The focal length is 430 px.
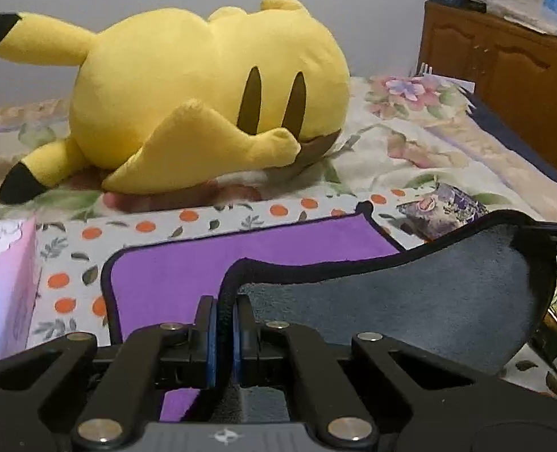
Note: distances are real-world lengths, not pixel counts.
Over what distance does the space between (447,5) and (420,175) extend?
4.663 ft

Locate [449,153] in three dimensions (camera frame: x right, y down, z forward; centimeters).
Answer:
(32.6, -13.2, 74.7)

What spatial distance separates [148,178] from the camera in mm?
459

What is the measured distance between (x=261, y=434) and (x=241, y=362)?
38mm

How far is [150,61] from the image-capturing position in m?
0.451

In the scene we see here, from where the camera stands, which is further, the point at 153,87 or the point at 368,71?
the point at 368,71

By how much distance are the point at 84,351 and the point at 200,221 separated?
0.370m

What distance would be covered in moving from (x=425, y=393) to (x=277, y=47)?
1.708 feet

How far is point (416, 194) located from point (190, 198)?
0.302 m

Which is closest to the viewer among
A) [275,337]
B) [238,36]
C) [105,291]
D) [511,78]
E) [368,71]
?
[275,337]

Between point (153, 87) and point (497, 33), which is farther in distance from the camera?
point (497, 33)

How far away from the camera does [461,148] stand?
771 millimetres

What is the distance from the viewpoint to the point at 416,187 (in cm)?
58.2

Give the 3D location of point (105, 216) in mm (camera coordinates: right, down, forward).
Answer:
(-199, -11, 461)

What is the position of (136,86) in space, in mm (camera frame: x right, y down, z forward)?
(-160, -159, 444)

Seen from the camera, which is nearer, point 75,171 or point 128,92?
point 128,92

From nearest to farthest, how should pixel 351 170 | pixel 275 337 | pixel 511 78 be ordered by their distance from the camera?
pixel 275 337 < pixel 351 170 < pixel 511 78

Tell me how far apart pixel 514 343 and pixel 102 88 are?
47.8 cm

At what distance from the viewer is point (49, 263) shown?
358mm

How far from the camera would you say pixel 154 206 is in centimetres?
48.4

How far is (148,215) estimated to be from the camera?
17.61 inches

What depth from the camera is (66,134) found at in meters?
0.639

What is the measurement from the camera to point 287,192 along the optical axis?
1.842 ft
